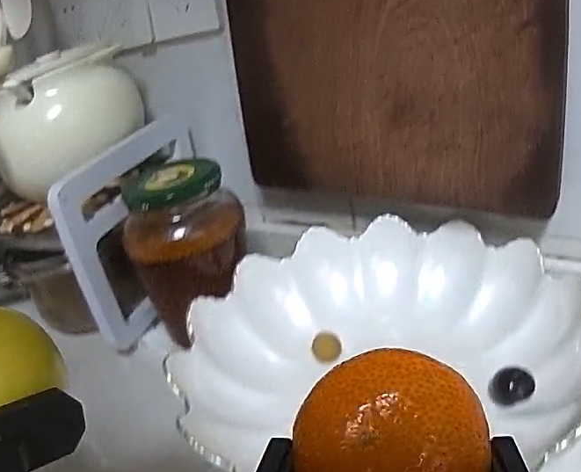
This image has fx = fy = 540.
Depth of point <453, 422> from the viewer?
Close to 0.098 m.
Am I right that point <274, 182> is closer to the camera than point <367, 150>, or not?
No.
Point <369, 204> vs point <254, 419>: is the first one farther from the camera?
Yes.
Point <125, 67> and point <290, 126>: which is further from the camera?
Point <125, 67>, it's more distant.
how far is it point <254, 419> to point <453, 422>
The distance is about 0.274 m.
